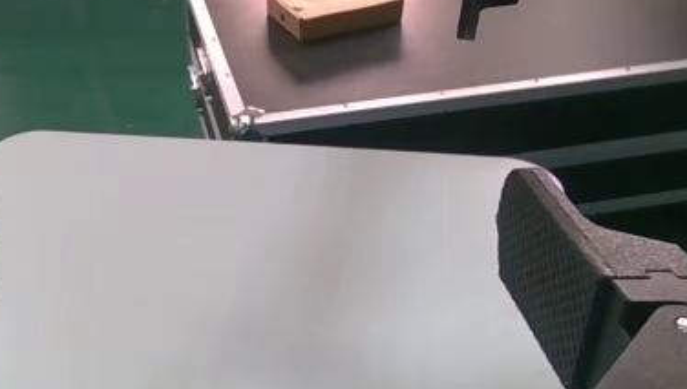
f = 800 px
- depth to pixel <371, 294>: 680 millimeters
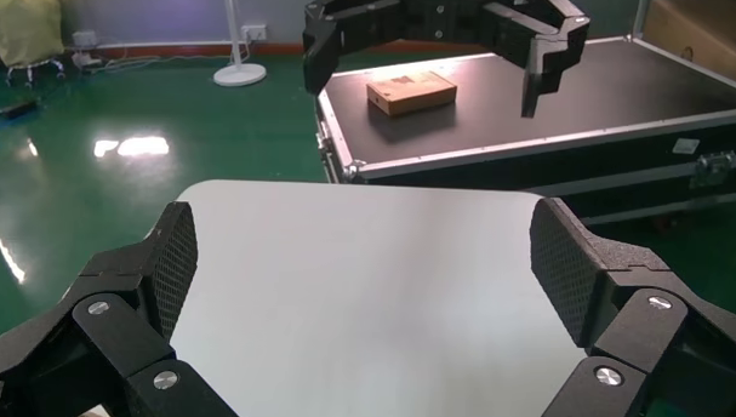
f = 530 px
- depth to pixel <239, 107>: 3193 millimeters
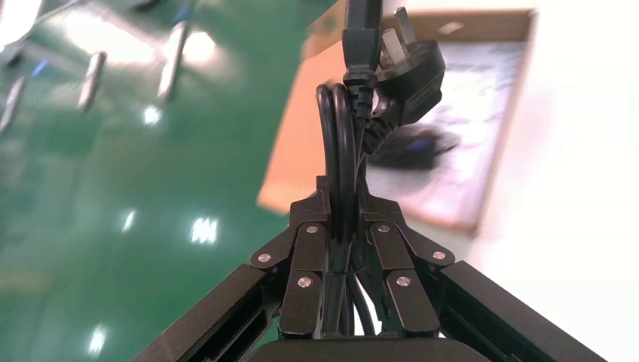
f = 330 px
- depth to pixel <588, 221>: 407 millimeters
